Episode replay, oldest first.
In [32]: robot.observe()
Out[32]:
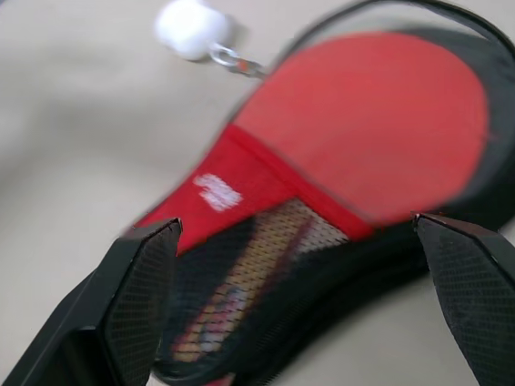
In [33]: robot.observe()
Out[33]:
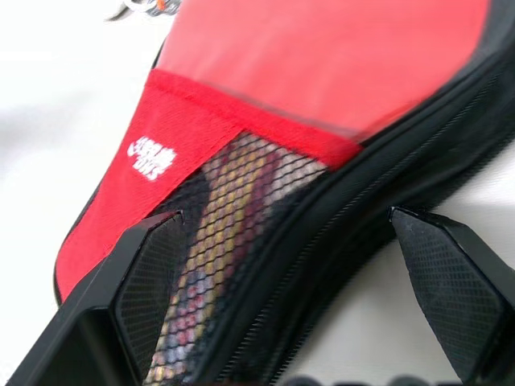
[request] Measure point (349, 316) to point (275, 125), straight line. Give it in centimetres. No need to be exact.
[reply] 7
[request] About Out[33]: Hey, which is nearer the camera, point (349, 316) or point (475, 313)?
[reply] point (475, 313)
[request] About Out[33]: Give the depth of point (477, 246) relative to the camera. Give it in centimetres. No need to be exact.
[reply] 7
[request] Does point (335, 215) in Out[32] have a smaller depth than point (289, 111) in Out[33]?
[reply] No
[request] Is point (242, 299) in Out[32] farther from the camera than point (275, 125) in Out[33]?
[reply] Yes
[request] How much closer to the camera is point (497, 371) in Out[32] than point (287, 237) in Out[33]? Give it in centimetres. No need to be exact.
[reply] 3
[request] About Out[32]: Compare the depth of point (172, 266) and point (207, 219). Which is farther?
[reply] point (207, 219)
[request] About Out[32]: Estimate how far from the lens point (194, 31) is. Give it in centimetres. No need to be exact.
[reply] 31
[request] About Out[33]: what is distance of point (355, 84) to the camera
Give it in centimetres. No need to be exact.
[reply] 11
